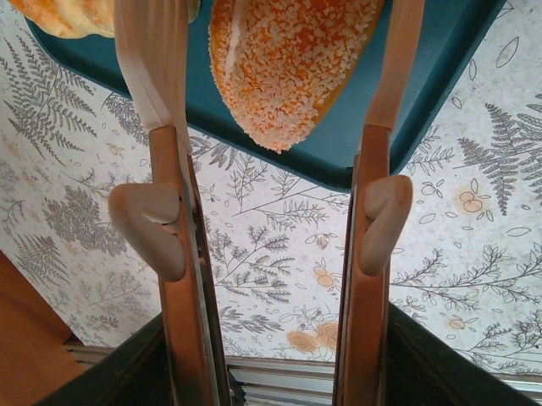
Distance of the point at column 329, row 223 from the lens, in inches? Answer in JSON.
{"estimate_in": 8.8}

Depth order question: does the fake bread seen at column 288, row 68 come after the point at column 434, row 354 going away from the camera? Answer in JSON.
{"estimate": true}

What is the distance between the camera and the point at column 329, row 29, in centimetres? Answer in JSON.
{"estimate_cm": 11.4}

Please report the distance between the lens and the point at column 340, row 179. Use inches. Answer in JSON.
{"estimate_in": 7.7}

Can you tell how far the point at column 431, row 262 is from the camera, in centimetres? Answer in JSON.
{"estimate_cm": 20.6}

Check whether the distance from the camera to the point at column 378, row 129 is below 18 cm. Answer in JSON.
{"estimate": true}

